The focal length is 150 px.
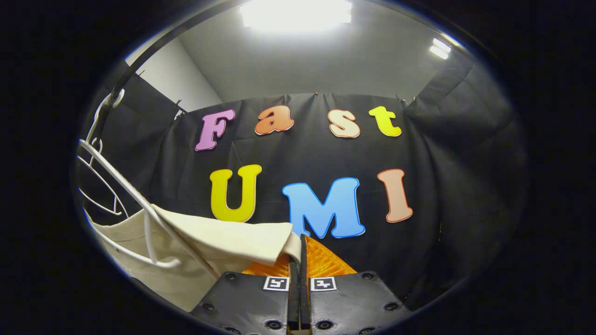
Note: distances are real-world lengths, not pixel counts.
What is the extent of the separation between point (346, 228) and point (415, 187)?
1.498 ft

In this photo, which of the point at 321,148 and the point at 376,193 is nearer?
the point at 376,193

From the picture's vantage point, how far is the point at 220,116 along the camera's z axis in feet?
2.834

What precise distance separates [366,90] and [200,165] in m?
2.352

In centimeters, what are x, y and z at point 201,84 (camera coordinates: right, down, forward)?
(-149.0, -149.6, 154.0)

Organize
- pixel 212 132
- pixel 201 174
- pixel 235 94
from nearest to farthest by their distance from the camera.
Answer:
pixel 201 174
pixel 212 132
pixel 235 94

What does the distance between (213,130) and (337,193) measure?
85.0 cm

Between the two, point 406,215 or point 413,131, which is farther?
point 413,131

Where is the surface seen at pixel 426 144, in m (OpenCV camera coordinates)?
(0.789, -0.185, 0.666)

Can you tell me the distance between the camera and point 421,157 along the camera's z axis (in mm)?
654

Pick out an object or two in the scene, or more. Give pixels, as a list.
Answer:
- hanger (132, 190)
- cream garment (223, 239)

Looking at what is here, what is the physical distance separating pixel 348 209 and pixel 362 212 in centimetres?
7.2

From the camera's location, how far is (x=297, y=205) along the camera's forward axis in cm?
61.7

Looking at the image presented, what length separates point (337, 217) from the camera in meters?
0.589

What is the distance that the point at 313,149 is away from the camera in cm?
72.2

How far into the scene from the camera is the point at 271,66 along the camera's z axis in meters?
1.536

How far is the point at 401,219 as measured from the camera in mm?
565

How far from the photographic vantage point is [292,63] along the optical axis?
1.485 metres
